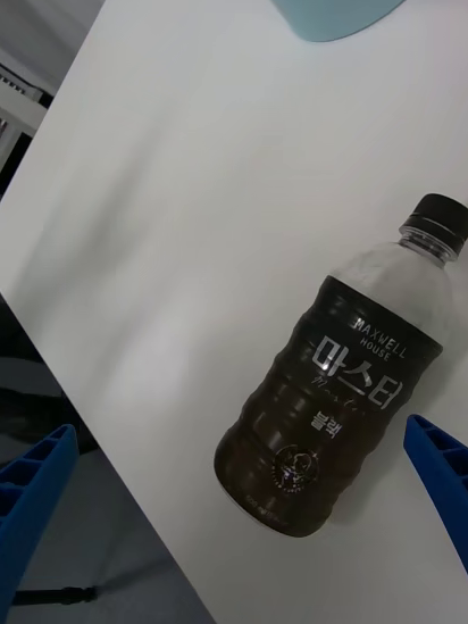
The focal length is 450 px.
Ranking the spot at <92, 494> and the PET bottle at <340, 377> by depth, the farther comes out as the spot at <92, 494>.
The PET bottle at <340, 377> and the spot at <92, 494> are 169.8 cm apart.
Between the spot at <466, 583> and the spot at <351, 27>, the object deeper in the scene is the spot at <351, 27>.
